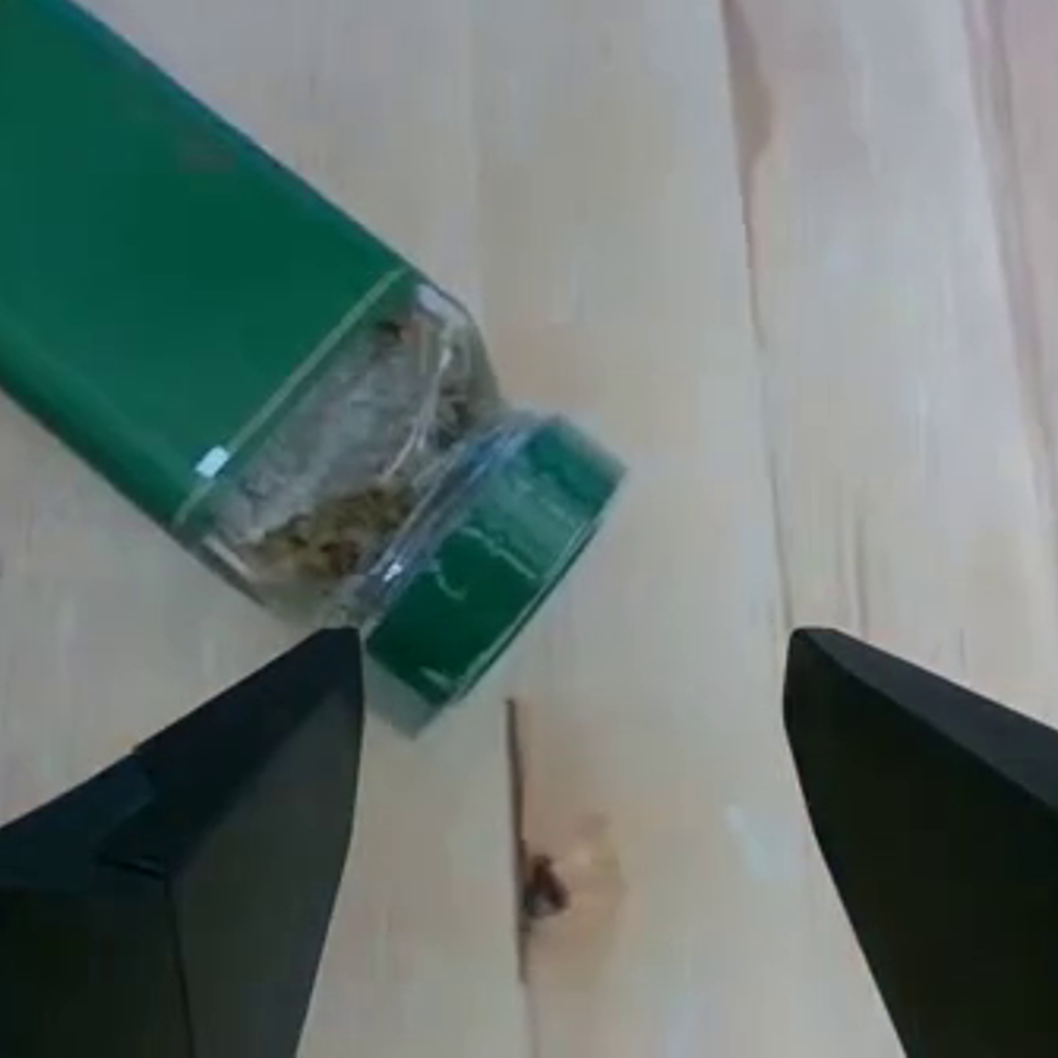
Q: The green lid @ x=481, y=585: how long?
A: 0.037 meters
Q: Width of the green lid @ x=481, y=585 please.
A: 0.014 meters
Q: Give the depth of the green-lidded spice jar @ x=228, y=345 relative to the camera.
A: 0.117 meters
